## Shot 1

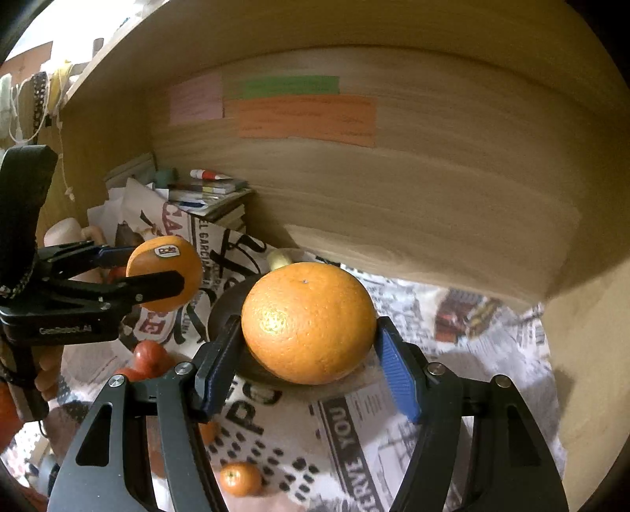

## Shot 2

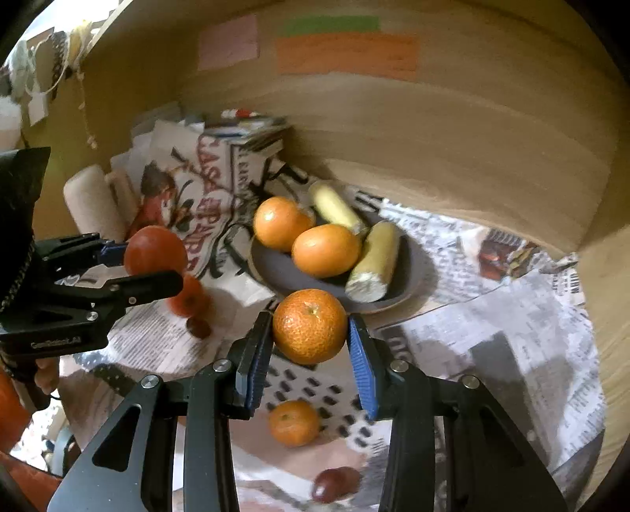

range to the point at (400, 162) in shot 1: 0.261 metres
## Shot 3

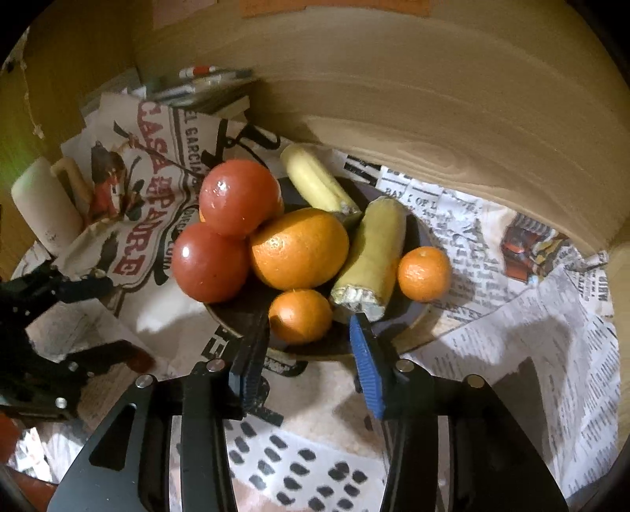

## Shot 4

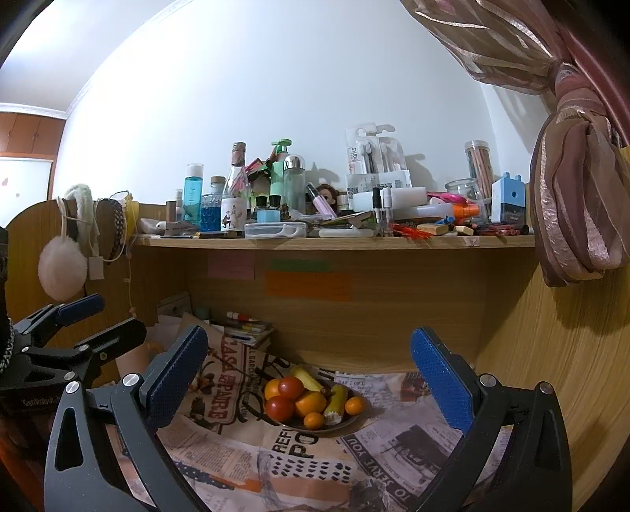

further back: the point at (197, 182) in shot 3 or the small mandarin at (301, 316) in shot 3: the point at (197, 182) in shot 3
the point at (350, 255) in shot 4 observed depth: 0.517 metres
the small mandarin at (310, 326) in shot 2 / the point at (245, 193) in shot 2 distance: 0.257 metres
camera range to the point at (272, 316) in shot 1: 0.096 metres
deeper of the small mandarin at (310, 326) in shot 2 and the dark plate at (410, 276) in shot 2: the dark plate
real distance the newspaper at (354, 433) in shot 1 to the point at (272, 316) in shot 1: 0.173 metres
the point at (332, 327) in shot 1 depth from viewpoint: 0.093 metres
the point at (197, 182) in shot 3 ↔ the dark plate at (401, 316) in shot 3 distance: 0.235 metres
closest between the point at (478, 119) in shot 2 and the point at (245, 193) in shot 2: the point at (478, 119) in shot 2
